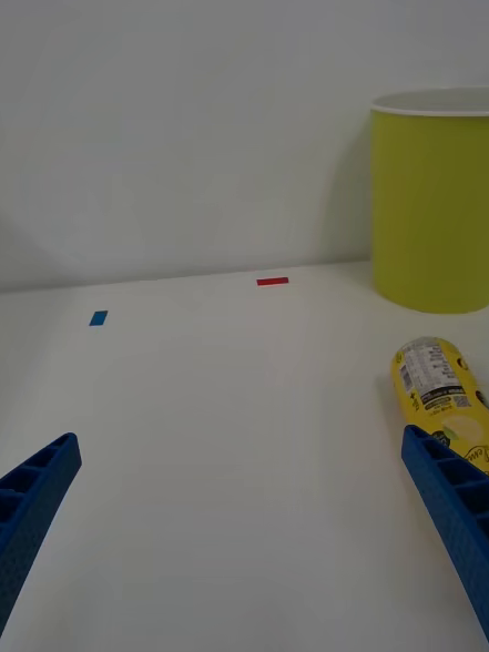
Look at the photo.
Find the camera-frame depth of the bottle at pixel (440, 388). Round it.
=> 34 centimetres.
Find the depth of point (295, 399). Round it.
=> 42 centimetres.
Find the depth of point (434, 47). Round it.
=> 51 centimetres.
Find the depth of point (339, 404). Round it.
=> 41 centimetres.
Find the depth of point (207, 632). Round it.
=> 26 centimetres.
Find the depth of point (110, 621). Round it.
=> 27 centimetres.
